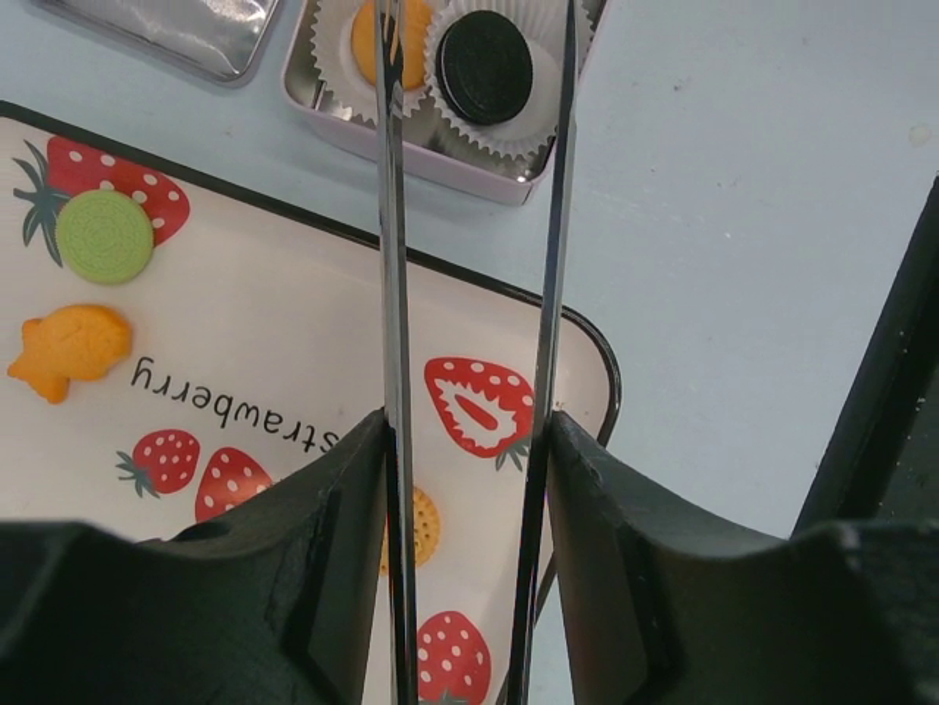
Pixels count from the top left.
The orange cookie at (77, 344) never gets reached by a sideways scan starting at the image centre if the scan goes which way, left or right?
right
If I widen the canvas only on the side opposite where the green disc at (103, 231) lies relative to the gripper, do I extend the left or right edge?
right
